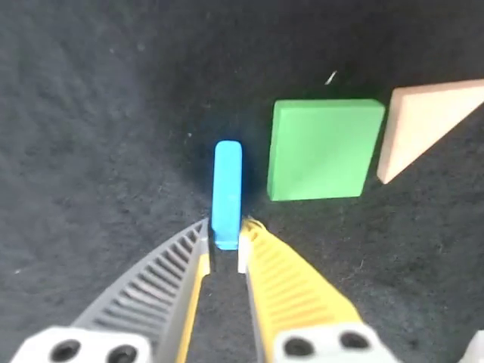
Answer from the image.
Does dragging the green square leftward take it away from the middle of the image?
no
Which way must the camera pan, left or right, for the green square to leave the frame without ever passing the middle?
left
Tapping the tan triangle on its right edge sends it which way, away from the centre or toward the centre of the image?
toward the centre
